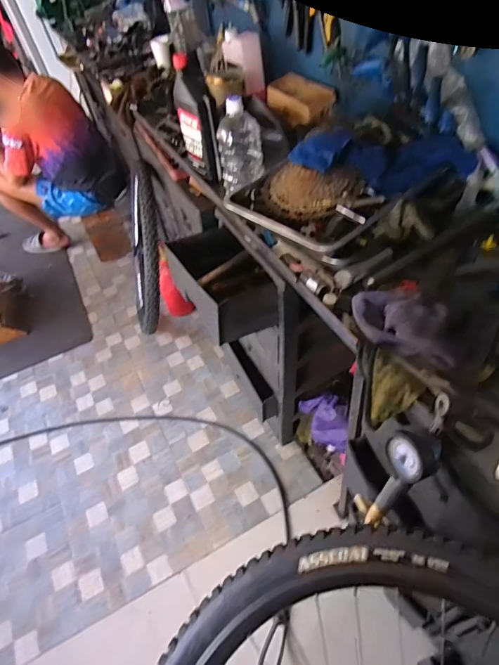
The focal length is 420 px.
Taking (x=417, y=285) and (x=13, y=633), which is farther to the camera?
(x=13, y=633)

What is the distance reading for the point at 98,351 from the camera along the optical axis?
1.86m

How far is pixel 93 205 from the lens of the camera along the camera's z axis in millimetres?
2093

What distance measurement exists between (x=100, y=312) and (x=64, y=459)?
800mm

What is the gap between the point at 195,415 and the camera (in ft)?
5.25

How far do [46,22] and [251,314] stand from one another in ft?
7.01

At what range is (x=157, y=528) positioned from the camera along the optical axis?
1.33m

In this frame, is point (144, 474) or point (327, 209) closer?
point (327, 209)

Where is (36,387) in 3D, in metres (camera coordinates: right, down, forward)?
(-0.890, 0.230, 1.749)

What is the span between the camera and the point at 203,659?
23.53 inches

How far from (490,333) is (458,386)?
0.10 meters

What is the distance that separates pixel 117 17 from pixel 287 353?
1.84 metres

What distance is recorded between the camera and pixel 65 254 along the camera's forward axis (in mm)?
2338

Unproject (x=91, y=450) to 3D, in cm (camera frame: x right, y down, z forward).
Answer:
(-58.1, 43.4, 153.8)

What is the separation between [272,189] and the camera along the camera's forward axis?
82.3cm

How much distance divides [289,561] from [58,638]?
948 millimetres

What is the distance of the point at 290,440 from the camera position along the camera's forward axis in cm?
143.8

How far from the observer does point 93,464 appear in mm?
1500

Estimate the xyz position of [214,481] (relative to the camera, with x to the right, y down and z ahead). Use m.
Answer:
(-0.117, 0.502, 1.409)

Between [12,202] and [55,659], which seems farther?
[12,202]

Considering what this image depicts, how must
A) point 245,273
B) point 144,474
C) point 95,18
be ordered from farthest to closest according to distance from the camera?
1. point 95,18
2. point 144,474
3. point 245,273

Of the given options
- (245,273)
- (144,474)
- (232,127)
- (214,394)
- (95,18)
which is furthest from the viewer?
(95,18)

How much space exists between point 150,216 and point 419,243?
0.97 m
